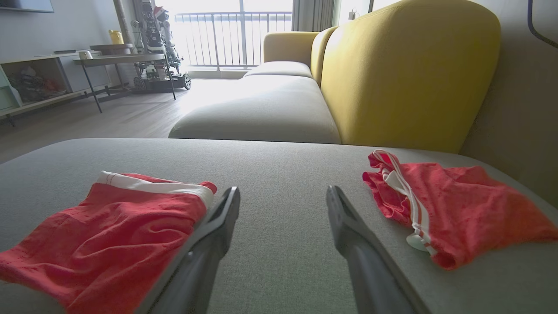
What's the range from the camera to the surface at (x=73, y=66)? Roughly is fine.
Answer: Roughly 1.88 meters from the viewpoint.
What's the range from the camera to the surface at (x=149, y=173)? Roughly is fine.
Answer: Roughly 0.36 meters from the viewpoint.
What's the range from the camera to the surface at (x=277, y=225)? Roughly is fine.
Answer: Roughly 0.26 meters from the viewpoint.
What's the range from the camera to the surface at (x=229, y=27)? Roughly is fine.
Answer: Roughly 3.14 meters from the viewpoint.
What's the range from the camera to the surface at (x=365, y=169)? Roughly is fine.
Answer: Roughly 0.37 meters from the viewpoint.
